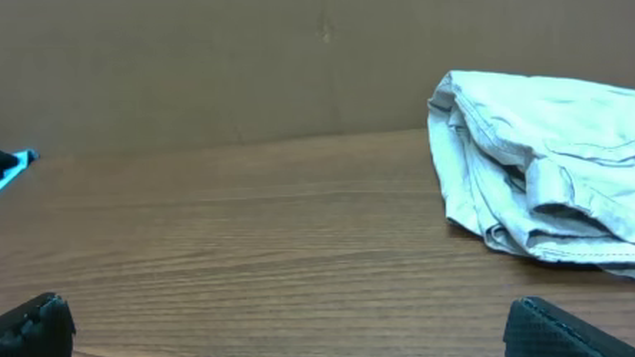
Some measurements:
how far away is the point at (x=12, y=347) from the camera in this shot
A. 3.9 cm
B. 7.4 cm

B. 7.4 cm

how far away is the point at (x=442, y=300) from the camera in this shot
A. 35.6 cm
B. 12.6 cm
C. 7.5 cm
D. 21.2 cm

A. 35.6 cm

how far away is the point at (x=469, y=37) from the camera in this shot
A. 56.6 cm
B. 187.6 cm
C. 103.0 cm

A. 56.6 cm

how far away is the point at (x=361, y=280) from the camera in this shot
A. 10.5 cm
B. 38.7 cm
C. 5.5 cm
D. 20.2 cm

B. 38.7 cm

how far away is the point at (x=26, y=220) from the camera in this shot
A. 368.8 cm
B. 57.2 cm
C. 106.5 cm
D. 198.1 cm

B. 57.2 cm

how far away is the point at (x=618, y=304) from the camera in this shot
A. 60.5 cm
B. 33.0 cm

B. 33.0 cm

